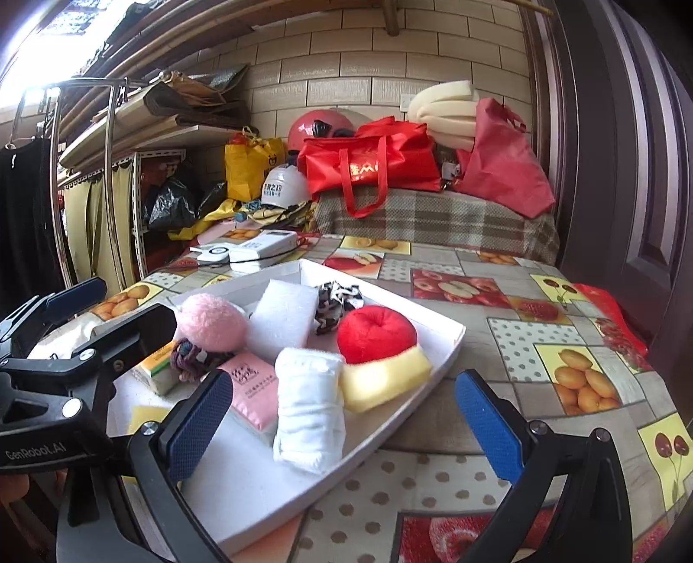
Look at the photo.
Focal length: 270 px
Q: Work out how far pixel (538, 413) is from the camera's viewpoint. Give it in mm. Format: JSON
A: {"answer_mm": 175}
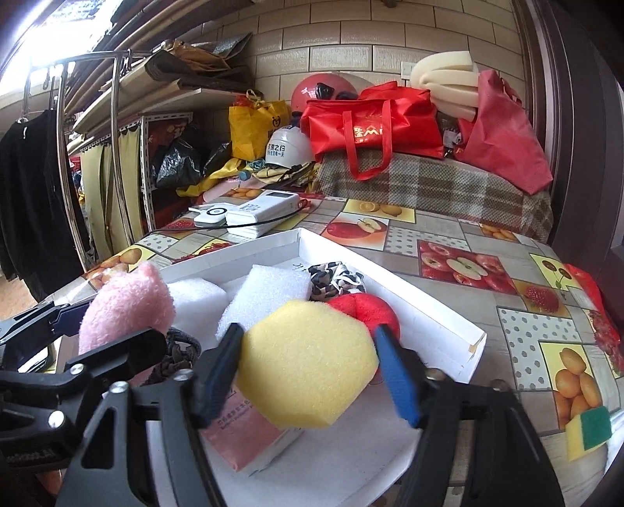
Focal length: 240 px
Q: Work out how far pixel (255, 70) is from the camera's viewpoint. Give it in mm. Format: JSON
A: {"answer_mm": 848}
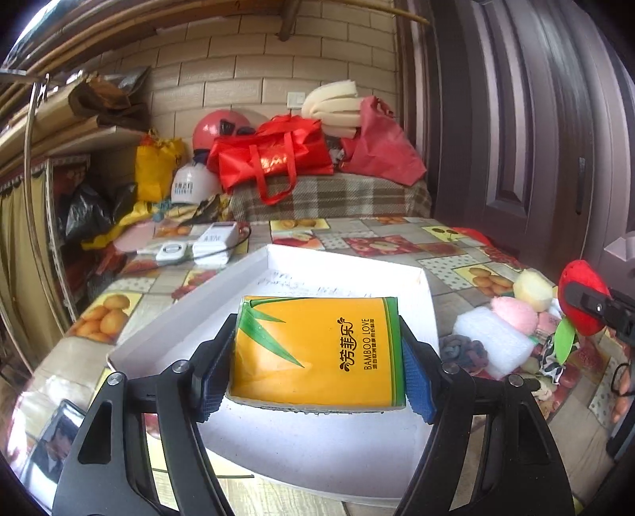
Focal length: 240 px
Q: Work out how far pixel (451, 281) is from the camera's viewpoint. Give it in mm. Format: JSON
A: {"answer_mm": 378}
